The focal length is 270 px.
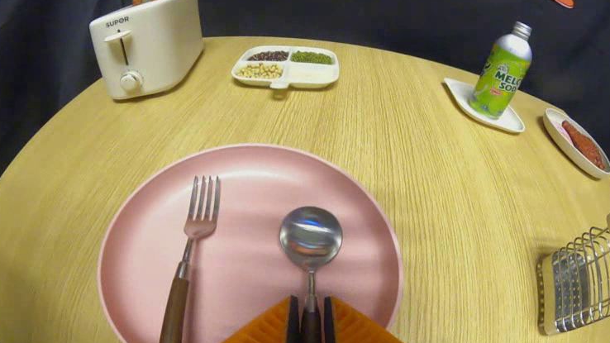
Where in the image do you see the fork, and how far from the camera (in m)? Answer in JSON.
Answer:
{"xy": [187, 265], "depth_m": 0.152}

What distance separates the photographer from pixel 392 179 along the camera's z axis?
9.83 inches

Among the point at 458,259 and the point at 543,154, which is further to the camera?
the point at 543,154

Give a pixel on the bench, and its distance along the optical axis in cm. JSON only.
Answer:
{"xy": [437, 156], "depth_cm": 28.1}

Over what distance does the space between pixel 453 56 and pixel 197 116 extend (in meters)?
0.634

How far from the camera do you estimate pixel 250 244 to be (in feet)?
0.613

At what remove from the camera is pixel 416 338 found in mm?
140

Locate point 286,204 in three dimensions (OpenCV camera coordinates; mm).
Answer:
(-15, 30, 213)

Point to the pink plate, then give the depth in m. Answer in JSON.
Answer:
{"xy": [140, 247], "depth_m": 0.167}

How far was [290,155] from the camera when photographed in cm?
22.9

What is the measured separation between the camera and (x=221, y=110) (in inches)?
12.66

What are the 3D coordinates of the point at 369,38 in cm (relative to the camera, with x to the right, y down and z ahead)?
(15.7, -39.0, 59.7)

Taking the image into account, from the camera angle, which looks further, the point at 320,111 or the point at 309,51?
the point at 309,51

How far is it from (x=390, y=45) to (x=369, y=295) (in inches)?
26.08

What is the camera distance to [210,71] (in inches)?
16.11

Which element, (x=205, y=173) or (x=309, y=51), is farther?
(x=309, y=51)

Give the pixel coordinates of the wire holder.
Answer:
(590,272)

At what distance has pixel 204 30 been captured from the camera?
2.178ft

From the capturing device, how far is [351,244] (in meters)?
0.186

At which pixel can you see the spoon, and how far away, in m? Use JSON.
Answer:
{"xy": [311, 247], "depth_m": 0.173}

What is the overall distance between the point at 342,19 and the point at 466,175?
1.801 ft

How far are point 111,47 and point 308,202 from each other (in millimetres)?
341
